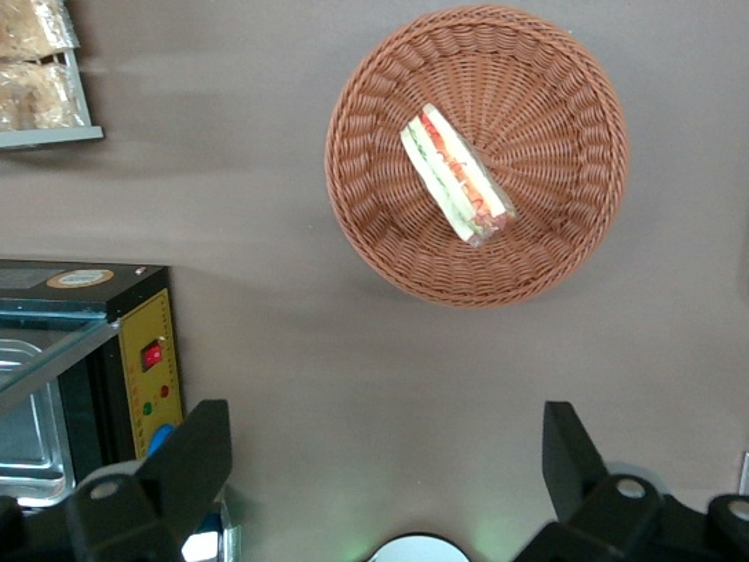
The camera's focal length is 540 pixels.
### Sweeping sideways from the photo's centre, which direction gets you to the basket @ x=565, y=108 before you hit the edge, left or right?
right

### Does moving the basket @ x=565, y=108 to the image centre require decreasing its x-coordinate?
yes

